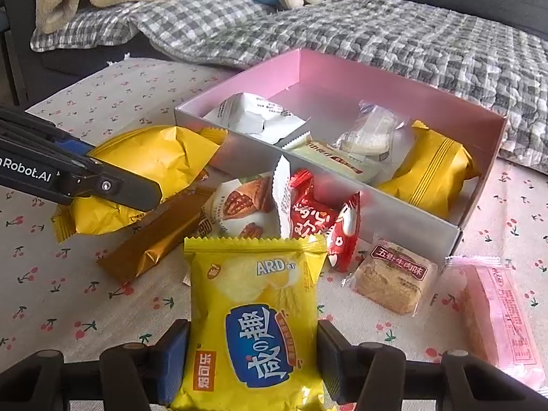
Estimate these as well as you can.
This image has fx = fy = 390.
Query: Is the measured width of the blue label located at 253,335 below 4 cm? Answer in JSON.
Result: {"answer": true}
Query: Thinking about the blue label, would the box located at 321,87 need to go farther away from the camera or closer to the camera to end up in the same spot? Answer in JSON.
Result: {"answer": "closer"}
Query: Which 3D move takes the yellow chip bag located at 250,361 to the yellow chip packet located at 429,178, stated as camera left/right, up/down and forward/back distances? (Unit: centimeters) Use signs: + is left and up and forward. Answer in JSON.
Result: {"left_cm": -12.3, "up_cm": 8.0, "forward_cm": 13.0}
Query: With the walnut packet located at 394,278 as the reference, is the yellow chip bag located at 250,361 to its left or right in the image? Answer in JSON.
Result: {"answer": "left"}
